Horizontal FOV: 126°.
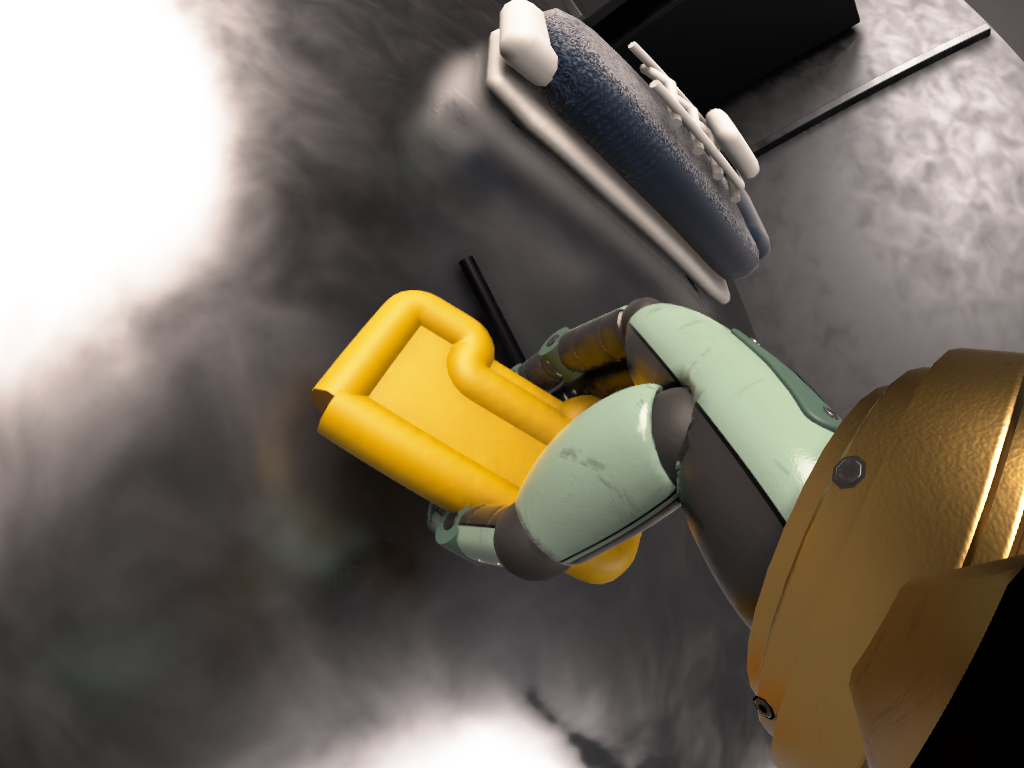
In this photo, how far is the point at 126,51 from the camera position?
4.65 inches

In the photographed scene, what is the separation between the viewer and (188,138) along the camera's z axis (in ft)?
0.447

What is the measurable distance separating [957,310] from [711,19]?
2.585 feet

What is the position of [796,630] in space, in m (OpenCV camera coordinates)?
(0.029, 0.025, 0.037)

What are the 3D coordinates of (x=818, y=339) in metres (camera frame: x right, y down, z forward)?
(0.651, -0.095, 0.840)

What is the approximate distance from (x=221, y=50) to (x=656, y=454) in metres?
0.257

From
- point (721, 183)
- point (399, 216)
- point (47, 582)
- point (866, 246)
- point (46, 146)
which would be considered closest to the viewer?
point (47, 582)

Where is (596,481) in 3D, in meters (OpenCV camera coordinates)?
(0.015, 0.017, 0.078)

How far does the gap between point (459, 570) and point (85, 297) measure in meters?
0.159

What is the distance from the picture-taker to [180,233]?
12.7 cm

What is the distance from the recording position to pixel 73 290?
0.095 m

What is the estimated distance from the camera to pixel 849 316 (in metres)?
0.790

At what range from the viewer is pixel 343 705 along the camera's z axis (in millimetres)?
113

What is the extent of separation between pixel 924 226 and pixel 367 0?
3.421 ft

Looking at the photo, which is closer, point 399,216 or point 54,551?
point 54,551

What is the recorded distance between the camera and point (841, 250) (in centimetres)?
79.9

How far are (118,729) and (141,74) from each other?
238mm

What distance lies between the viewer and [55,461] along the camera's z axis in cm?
8.1

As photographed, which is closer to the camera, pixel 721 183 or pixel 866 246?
pixel 721 183

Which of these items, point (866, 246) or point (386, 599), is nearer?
point (386, 599)

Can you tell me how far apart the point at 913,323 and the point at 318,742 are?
1.068 meters

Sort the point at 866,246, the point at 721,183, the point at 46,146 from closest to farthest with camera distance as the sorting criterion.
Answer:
the point at 46,146 → the point at 721,183 → the point at 866,246

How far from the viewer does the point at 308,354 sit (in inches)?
5.95
